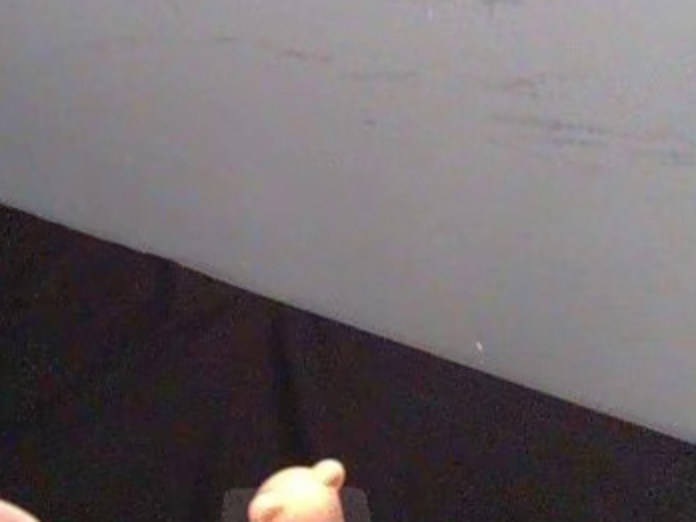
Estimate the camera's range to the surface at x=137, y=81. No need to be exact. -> Maybe 0.55 metres.
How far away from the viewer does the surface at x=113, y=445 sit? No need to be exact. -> Looks like 0.42 metres.
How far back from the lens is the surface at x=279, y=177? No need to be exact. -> The camera is 0.52 metres from the surface at x=279, y=177.
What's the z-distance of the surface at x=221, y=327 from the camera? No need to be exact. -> Its depth is about 0.52 metres.
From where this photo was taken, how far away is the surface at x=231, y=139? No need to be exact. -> 0.53 metres.
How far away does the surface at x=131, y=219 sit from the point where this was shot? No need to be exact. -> The depth is 0.62 metres.
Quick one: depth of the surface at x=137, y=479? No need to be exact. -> 0.40 metres or so.
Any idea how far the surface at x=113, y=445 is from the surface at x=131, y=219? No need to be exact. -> Roughly 0.24 metres.
